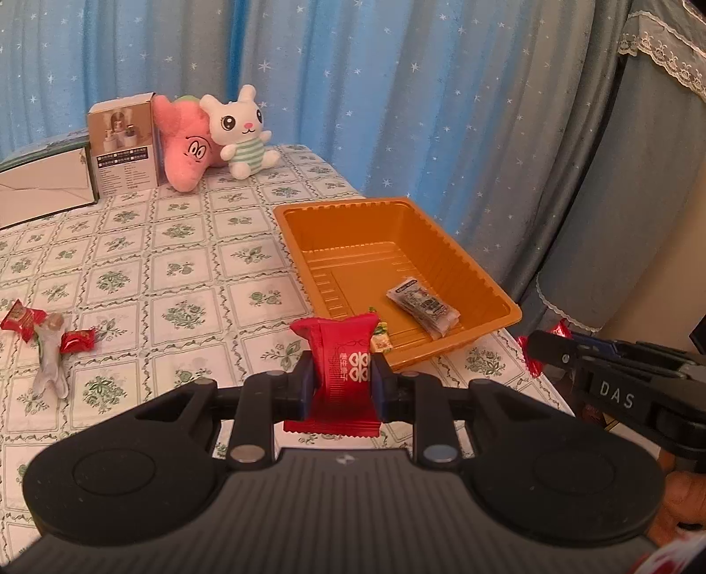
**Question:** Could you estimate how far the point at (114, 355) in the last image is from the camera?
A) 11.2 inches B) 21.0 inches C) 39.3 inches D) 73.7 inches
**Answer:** A) 11.2 inches

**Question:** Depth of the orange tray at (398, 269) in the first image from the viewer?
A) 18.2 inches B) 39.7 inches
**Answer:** A) 18.2 inches

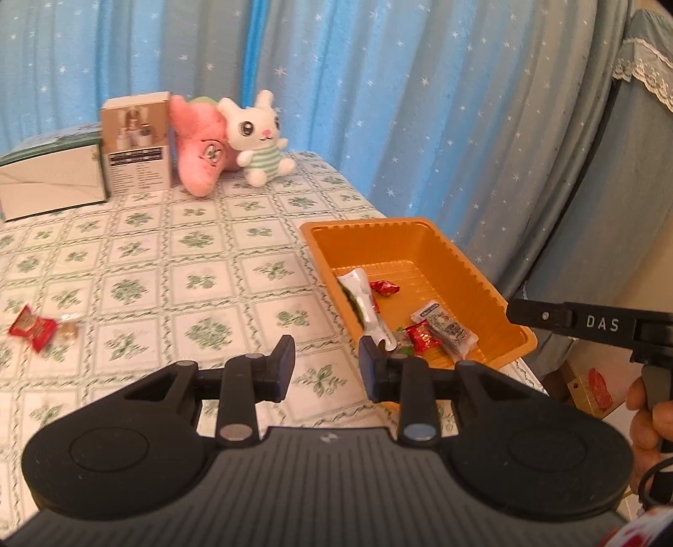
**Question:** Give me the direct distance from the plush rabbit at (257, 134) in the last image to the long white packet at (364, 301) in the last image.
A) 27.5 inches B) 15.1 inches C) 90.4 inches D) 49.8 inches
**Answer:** B) 15.1 inches

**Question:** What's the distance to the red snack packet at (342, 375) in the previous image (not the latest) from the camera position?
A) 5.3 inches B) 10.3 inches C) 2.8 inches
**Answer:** A) 5.3 inches

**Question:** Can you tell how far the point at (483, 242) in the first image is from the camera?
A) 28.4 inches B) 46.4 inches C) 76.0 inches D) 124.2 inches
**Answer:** B) 46.4 inches

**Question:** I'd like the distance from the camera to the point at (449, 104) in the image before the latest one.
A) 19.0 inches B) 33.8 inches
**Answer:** B) 33.8 inches

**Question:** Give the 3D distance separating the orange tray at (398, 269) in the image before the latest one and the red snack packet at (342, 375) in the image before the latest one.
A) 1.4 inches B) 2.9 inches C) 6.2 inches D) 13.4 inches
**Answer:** D) 13.4 inches

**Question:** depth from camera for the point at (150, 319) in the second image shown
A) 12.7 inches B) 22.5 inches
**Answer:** A) 12.7 inches

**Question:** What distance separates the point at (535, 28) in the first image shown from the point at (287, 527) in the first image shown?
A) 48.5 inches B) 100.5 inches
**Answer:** A) 48.5 inches

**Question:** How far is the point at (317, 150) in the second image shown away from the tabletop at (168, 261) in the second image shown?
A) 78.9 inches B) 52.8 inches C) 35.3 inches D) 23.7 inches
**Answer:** D) 23.7 inches

